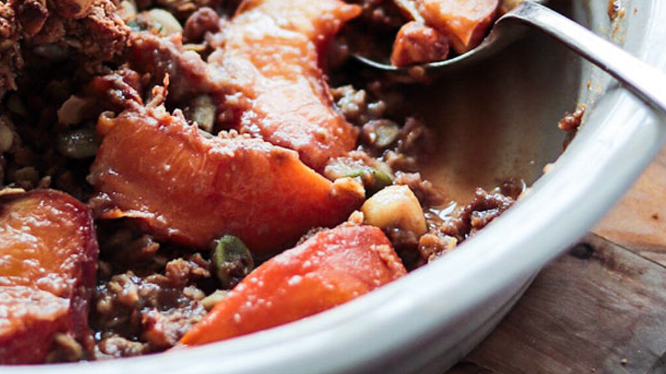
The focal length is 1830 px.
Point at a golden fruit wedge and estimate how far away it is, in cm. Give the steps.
Position in the image: (211, 183)
Edge pixels: (95, 158), (349, 213)
Size in the image = √((349 - 95)² + (213 - 158)²) = 260 px
Physical size ≈ 5.2 cm
Depth = focal length · physical size / size in the image = 1830 · 5.2 / 260 = 36.6 cm
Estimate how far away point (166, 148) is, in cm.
36.9
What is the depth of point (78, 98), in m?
0.38
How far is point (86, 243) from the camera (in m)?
0.36
